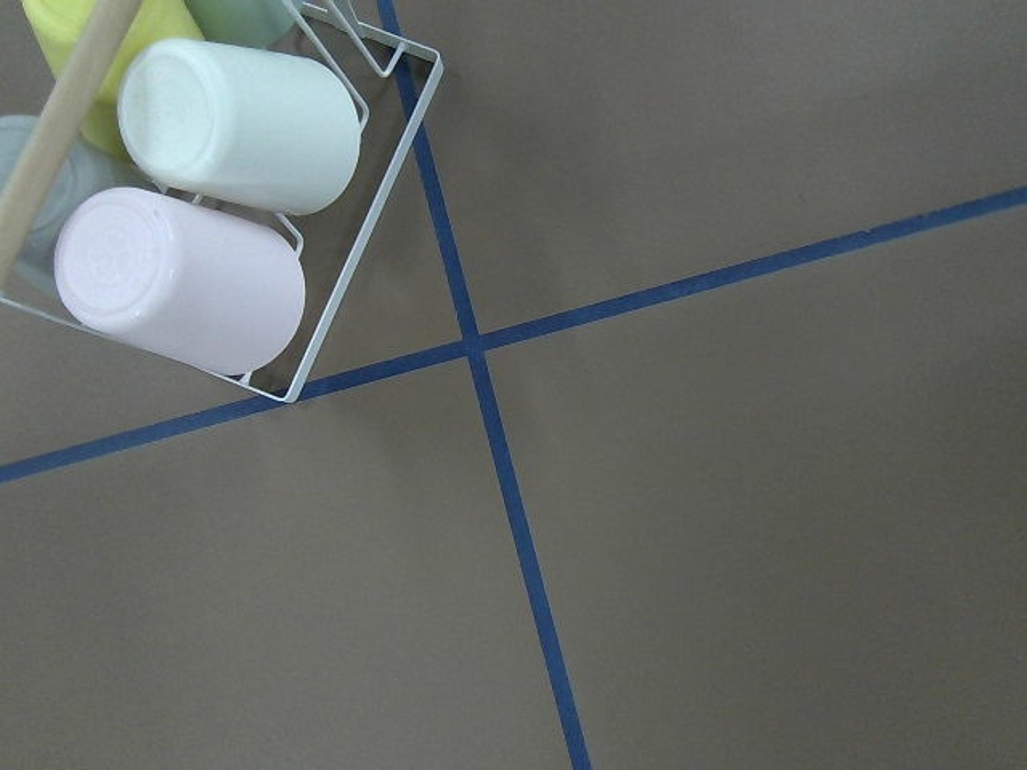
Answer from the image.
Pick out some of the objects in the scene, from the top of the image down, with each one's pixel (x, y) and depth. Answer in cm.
1. white plastic cup: [262, 129], 30.4 cm
2. white plastic cup: [87, 170], 30.3 cm
3. wooden stick: [28, 186], 27.8 cm
4. white plastic cup: [207, 289], 29.6 cm

